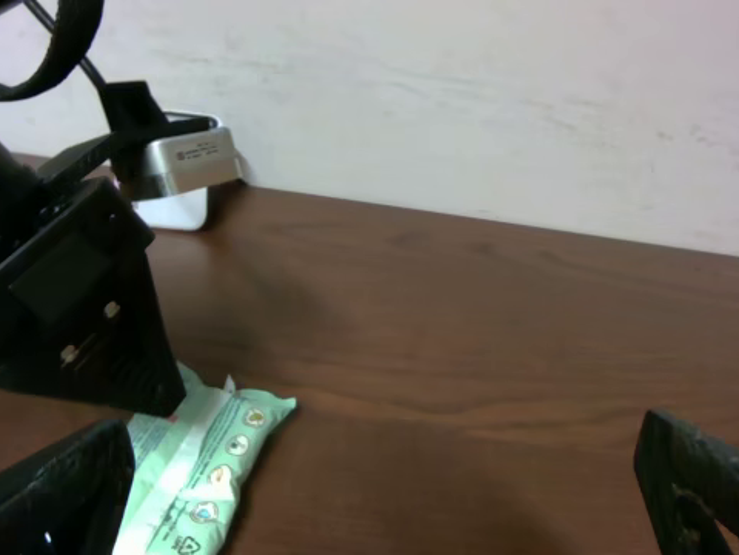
Query: Depth of the spot at (240, 201) minus depth of the spot at (313, 281) in inches?
Result: 5.0 inches
Query: Depth of the spot at (274, 372) minus depth of the spot at (291, 454) in inches?
Result: 2.2 inches
Query: Depth of the spot at (45, 426) minus depth of the spot at (94, 380) in inches?
Result: 4.0 inches
Query: Is the camera more than 10 inches away from the spot at (45, 355)? Write 1 for yes and 0 for no.
Result: 0
Query: What's the spatial distance between the spot at (274, 372) and the spot at (313, 281) in inches?
Result: 4.8 inches
Query: How far apart, point to point, are the spot at (94, 380) and the spot at (45, 426) in inches?
Result: 5.5 inches
